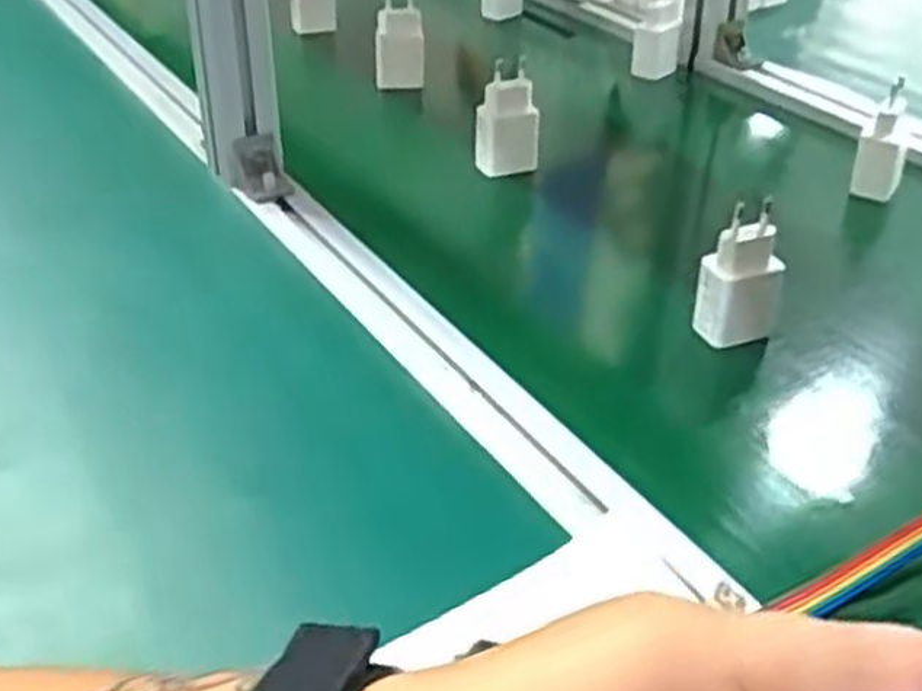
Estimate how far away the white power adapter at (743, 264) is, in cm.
56.2
